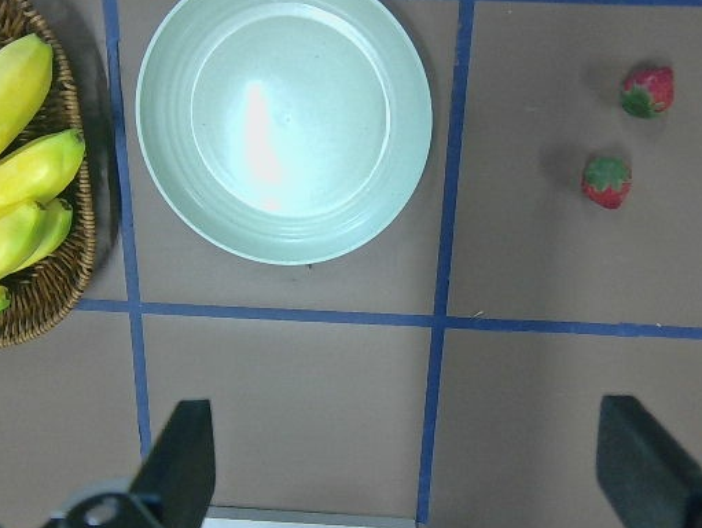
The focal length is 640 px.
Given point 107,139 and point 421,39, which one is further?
point 107,139

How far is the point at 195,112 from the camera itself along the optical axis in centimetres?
44.0

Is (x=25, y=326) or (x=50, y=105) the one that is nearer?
(x=50, y=105)

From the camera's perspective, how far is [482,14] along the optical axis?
1.370 ft

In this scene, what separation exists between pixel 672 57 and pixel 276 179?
0.279 meters

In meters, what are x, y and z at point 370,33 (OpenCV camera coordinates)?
(0.012, -0.148, 0.412)

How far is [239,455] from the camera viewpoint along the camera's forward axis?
548 millimetres

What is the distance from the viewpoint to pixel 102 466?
560mm

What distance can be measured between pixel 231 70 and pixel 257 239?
117 millimetres

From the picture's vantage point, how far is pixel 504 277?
480 millimetres

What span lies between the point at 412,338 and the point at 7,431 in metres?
0.356

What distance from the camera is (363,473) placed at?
1.800ft

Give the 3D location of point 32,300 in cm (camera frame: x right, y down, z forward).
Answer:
(-23.8, 2.7, 48.2)

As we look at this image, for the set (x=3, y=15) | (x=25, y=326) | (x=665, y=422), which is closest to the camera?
(x=3, y=15)

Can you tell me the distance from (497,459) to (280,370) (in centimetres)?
19.6

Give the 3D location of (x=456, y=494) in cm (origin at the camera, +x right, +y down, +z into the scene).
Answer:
(9.0, 19.7, 55.1)

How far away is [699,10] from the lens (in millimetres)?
410

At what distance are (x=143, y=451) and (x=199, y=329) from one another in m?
0.131

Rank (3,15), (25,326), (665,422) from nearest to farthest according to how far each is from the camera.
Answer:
(3,15)
(25,326)
(665,422)

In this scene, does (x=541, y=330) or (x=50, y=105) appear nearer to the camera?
(x=50, y=105)

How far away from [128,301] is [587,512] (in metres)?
0.421

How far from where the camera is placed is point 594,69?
0.426m

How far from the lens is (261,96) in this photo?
436 mm
